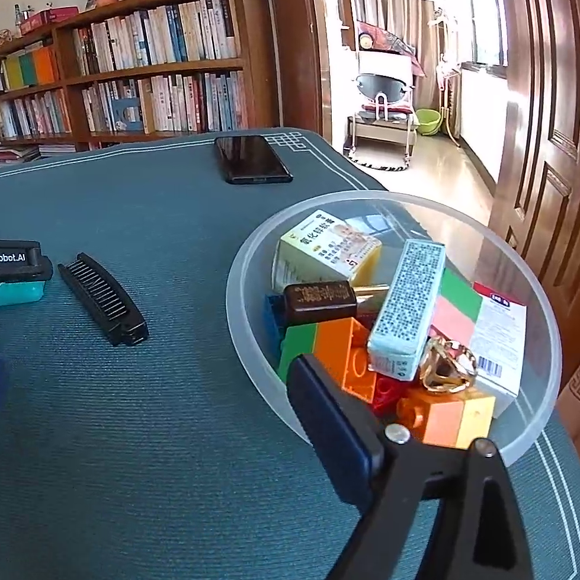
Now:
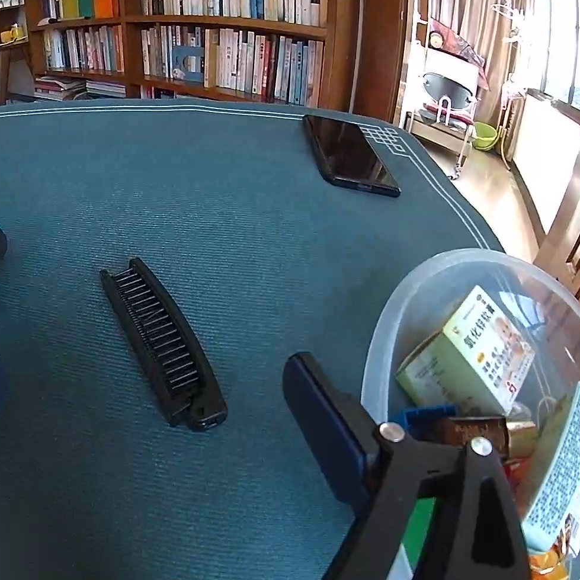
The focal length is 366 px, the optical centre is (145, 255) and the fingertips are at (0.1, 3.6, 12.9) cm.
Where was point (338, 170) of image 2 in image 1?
[238, 172]
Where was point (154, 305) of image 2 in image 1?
[95, 276]
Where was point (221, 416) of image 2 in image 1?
[143, 327]
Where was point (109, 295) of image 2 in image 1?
[69, 285]
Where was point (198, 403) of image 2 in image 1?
[125, 321]
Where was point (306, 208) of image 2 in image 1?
[213, 205]
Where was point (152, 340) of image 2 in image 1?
[95, 296]
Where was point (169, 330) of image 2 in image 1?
[105, 288]
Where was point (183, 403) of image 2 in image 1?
[115, 323]
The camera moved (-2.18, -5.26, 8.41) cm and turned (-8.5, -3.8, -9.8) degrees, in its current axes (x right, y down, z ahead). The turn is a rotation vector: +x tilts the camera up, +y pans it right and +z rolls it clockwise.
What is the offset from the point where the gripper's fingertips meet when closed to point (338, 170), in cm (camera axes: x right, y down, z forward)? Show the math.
In image 1: (238, 172)
Lens distortion: too large to triangulate
Estimated depth ≈ 28.4 cm
Right of the camera ≈ 17.1 cm
Down from the camera ≈ -7.6 cm
From the fingertips = (right, down, depth) − fingertips = (17.1, -7.6, 28.4) − (0.1, 3.6, 12.9) = (17.0, -11.2, 15.5) cm
Between the fingers? no
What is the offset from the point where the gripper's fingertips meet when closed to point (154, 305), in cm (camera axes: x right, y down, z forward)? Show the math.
In image 1: (95, 276)
Lens distortion: small
With the camera's turn undone = (95, 276) rotated by (8.5, 3.8, 9.8) degrees = (121, 215)
Parallax in y = 215 − 305 = -90 px
Pixels from centre = 215 − 255 = -40 px
Depth = (focal length × move down − pixels from centre × move ahead) / parallax = (366 × (-5.26) − (-40) × 8.41) / (-90) = (-1925.16 − (-336.4)) / (-90) = -1588.76 / (-90) = 17.7 cm
Right of the camera = (x − centre x) × depth / focal length = (154 − 145) × 17.7 / 366 = 0.4 cm
Down from the camera = (y − centre y) × depth / focal length = (305 − 255) × 17.7 / 366 = 2.4 cm
From the fingertips = (right, down, depth) − fingertips = (0.4, 2.4, 17.7) − (0.1, 3.6, 12.9) = (0.3, -1.2, 4.8) cm
Between the fingers? no
